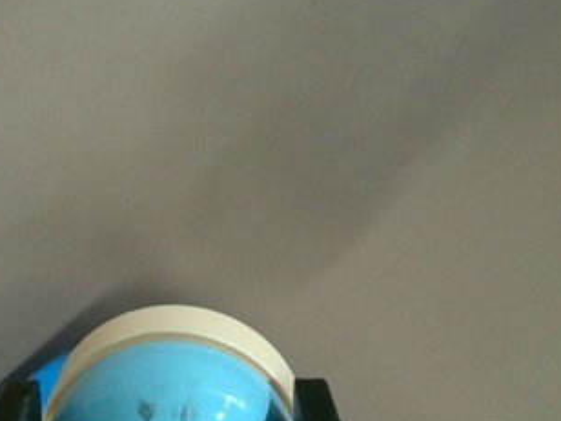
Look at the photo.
(1) Is it point (x=164, y=294) or point (x=230, y=414) that's farther from the camera?
Solution: point (x=164, y=294)
